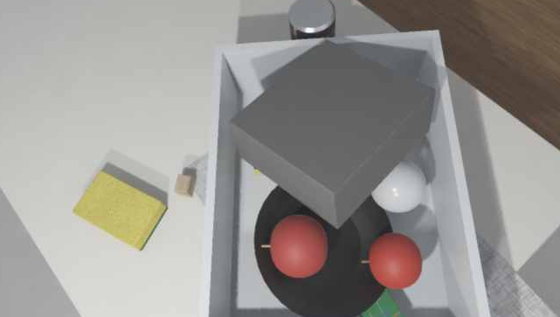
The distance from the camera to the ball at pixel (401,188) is 53.0 cm.
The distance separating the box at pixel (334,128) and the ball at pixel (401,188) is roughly 11.2 cm.
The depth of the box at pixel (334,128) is 49.3 cm.
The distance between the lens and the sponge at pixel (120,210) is 63.9 cm.
